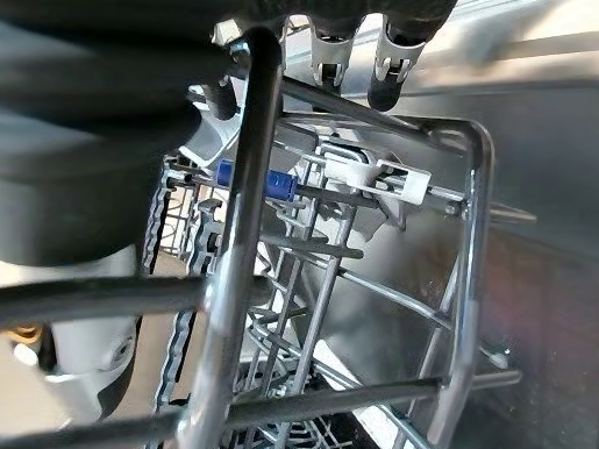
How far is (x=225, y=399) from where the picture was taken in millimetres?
62

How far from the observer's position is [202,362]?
0.062 meters

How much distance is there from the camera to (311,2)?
0.073m

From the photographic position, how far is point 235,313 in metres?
0.060

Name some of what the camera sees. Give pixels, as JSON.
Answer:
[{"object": "thick rack bar", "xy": [239, 275]}]

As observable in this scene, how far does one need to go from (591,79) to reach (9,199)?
0.663 ft

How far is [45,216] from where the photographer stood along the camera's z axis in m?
0.054

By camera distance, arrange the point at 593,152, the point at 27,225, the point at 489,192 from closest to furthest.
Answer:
the point at 27,225, the point at 489,192, the point at 593,152

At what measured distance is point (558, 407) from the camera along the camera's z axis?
6.99 inches

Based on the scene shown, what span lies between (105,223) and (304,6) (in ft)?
0.187

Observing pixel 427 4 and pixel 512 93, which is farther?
pixel 512 93

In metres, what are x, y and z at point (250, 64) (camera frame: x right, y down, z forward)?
(-0.009, -0.031, 0.070)

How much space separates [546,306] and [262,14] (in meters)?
0.179

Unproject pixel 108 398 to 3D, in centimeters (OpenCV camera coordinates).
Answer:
(-5.6, 5.1, 10.6)

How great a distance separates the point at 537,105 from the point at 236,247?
17.5cm

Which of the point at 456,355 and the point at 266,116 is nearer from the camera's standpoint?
the point at 266,116

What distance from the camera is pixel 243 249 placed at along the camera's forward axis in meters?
0.061

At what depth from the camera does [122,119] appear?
5.1cm
